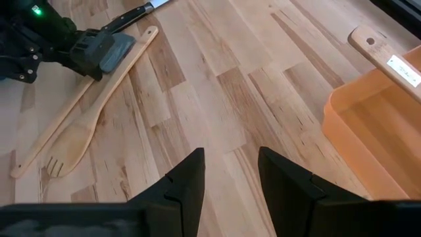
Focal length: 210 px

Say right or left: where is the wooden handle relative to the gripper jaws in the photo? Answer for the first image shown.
right
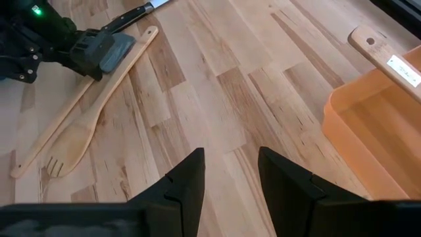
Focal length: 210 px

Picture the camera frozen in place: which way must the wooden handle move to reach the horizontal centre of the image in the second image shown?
left
